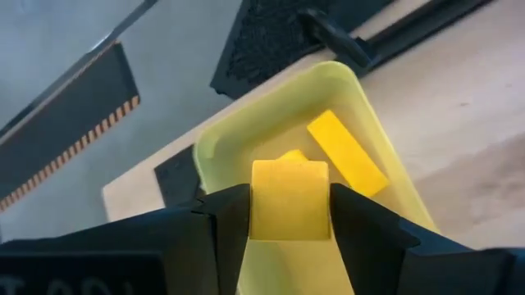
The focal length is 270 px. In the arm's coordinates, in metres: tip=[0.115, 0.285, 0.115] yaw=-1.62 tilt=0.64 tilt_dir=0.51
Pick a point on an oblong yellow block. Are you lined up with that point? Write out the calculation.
Oblong yellow block: at (346, 153)
Where the gripper would land if it went straight down: (289, 196)
Gap right in the picture ≈ 0.014 m
Gap up in the picture ≈ 0.035 m
Picture right, in the arm's axes = (cos(yaw), sin(yaw)) = (cos(-1.62), sin(-1.62)) = (-0.049, -0.999)
Picture up, in the arm's axes = (-sin(yaw), cos(yaw)) = (0.999, -0.049)
Move = gap right × picture right + gap up × picture up = 0.014 × (-0.049, -0.999) + 0.035 × (0.999, -0.049) = (0.034, -0.016) m
Goal = tip + move = (0.115, 0.285) + (0.034, -0.016) = (0.149, 0.269) m
Length of the move = √(0.034² + (-0.016)²) = 0.038 m
Lined up (within 0.02 m)? 0.038 ≥ 0.02, so no
